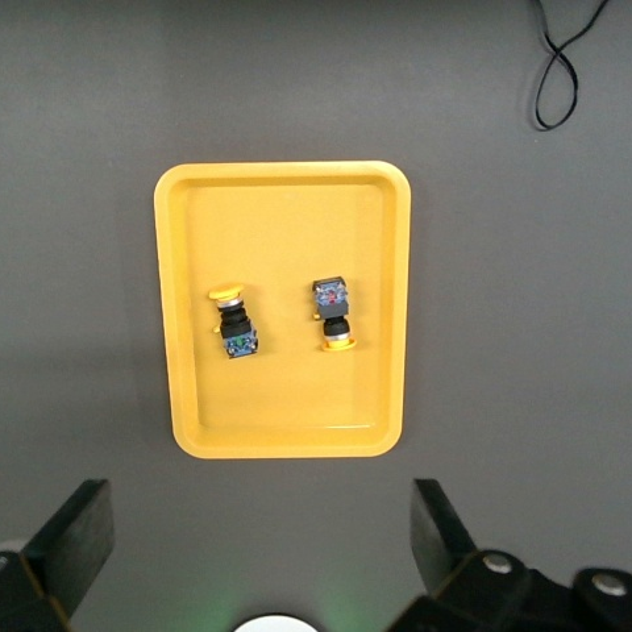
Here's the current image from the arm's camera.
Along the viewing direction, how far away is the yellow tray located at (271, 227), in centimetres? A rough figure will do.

Around 56 cm.

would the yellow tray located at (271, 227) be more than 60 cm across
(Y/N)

N

